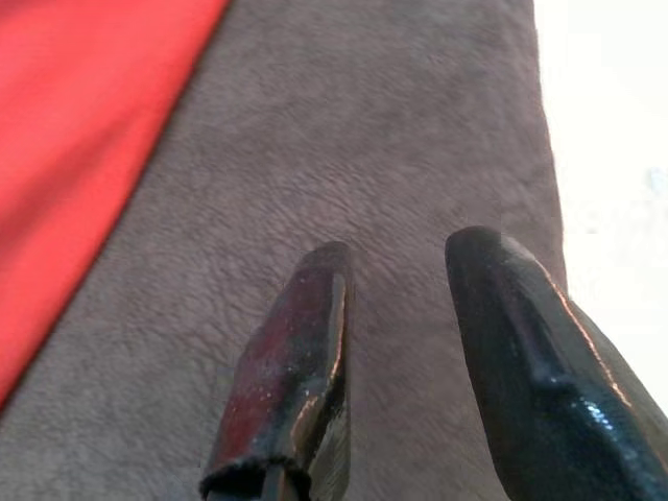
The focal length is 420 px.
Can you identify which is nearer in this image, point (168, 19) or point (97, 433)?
point (97, 433)

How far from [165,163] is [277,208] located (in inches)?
1.67

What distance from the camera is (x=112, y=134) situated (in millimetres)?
132

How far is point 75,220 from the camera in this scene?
0.126 m

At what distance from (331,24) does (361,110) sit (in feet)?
0.120

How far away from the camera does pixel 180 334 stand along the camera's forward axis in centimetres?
12.1

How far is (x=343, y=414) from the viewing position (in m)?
0.061

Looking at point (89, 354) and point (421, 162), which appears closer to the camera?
point (89, 354)

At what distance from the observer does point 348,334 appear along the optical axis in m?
0.066

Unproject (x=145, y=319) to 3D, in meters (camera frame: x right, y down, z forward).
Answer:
(-0.056, 0.024, 0.123)

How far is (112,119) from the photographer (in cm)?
13.2

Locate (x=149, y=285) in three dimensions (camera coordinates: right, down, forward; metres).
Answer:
(-0.056, 0.014, 0.126)

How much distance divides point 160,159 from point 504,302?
121mm

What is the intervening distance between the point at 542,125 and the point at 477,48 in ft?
0.134

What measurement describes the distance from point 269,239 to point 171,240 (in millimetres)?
31

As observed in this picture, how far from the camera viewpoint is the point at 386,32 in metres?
0.161

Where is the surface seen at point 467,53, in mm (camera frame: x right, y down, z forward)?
(53, -73, 165)

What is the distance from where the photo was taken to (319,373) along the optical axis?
57 mm

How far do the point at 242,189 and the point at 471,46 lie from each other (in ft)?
0.355

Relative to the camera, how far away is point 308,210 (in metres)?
0.135

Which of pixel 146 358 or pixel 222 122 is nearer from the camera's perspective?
pixel 146 358
